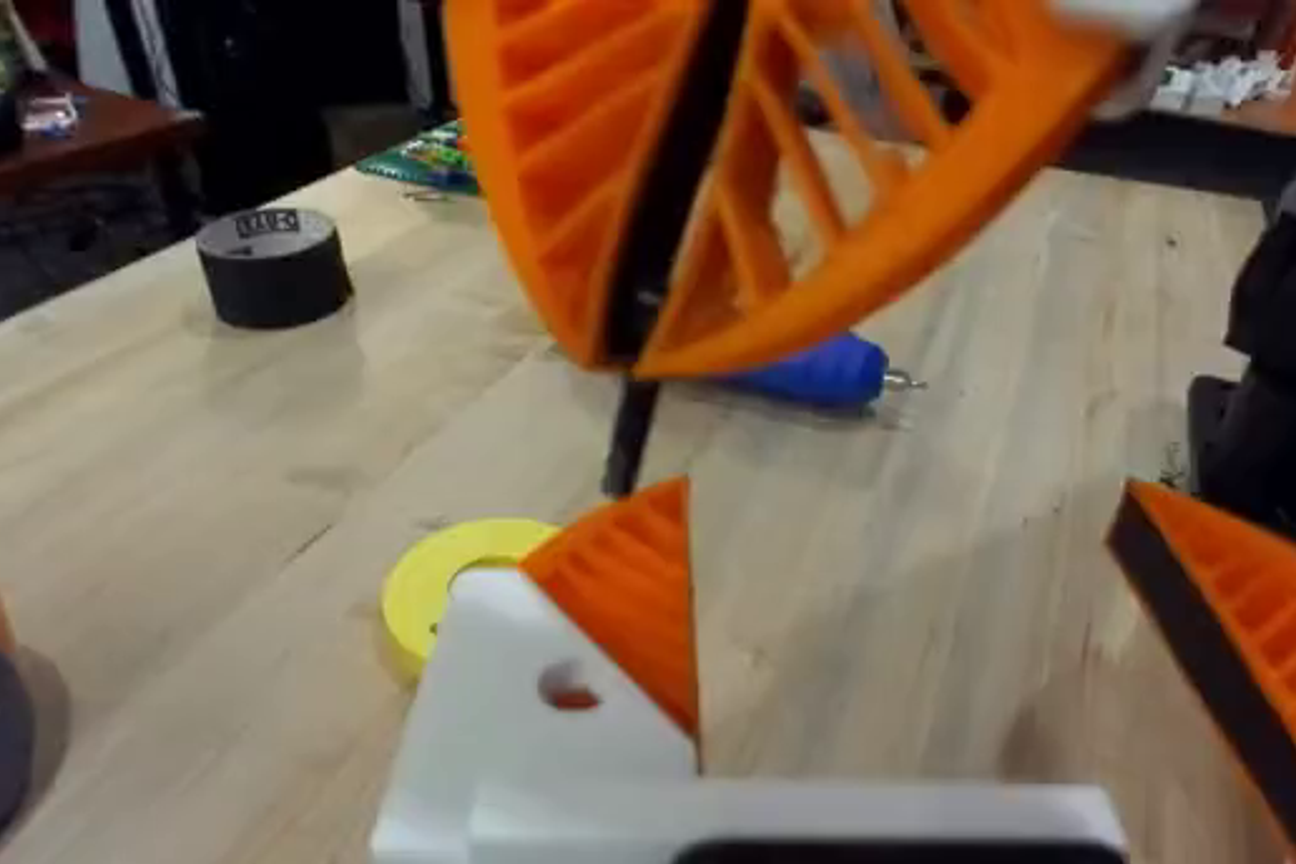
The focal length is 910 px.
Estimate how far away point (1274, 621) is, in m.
0.174
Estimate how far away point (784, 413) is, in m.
0.527
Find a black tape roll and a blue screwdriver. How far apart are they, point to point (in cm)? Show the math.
Black tape roll: at (272, 249), depth ~ 58.7 cm
Blue screwdriver: at (835, 378), depth ~ 50.6 cm
Difference across the image ~ 36.0 cm
Depth difference = 58.7 - 50.6 = 8.1 cm
Straight-line distance = sqrt(difference across the image**2 + depth difference**2) = sqrt(36.0**2 + 8.1**2) = 36.9 cm
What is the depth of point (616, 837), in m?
0.086
